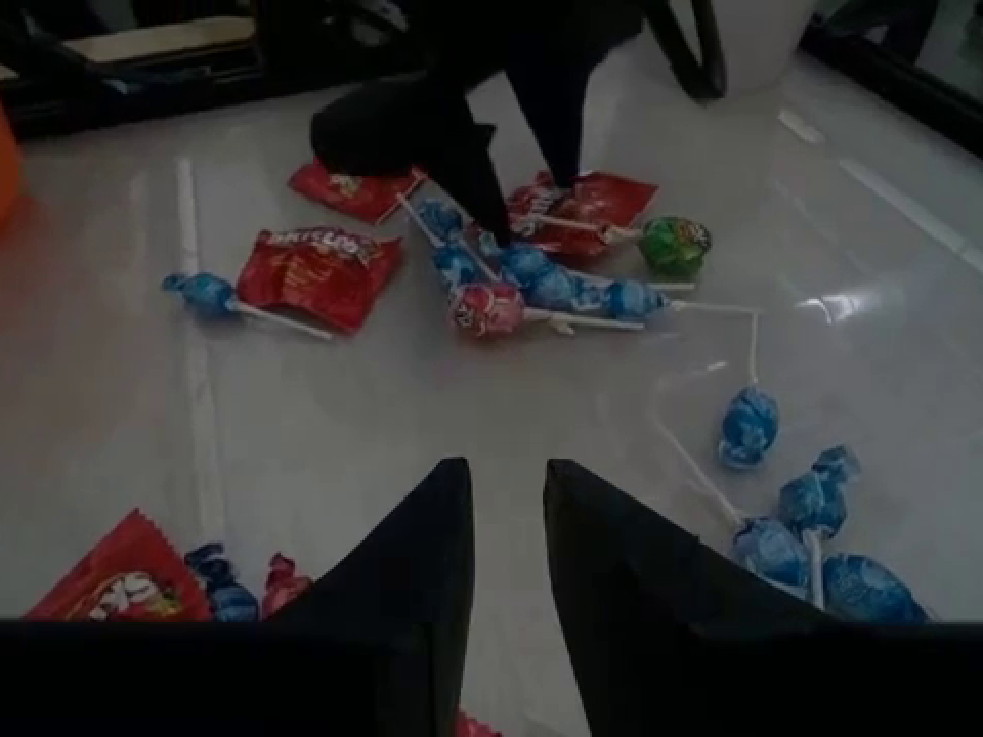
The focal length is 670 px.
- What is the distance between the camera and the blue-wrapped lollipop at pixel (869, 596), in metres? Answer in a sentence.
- The distance between the lens and the blue-wrapped lollipop at pixel (869, 596) is 0.206m.
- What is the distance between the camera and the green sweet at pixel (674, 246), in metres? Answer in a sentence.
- The distance between the lens and the green sweet at pixel (674, 246) is 0.320m.
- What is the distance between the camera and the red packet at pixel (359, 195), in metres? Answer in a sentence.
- The distance between the lens and the red packet at pixel (359, 195) is 0.382m.
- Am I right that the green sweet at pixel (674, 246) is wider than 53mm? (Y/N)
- N
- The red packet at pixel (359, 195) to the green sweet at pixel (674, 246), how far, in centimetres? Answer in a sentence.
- Measured point to point, the red packet at pixel (359, 195) and the green sweet at pixel (674, 246) are 17.6cm apart.
